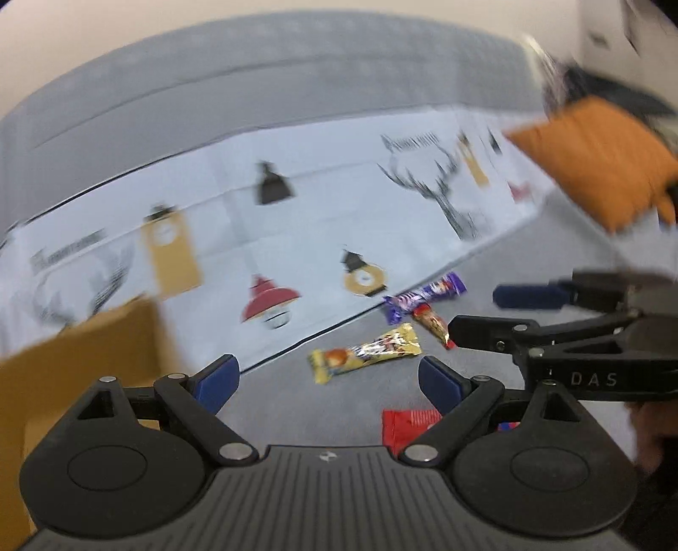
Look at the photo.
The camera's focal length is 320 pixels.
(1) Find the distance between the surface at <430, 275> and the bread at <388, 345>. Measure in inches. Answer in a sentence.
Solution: I can't spot any bread.
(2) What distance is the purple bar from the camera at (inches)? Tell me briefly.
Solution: Estimated at 16 inches.
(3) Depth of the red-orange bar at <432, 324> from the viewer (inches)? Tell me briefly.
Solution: Maybe 15 inches.
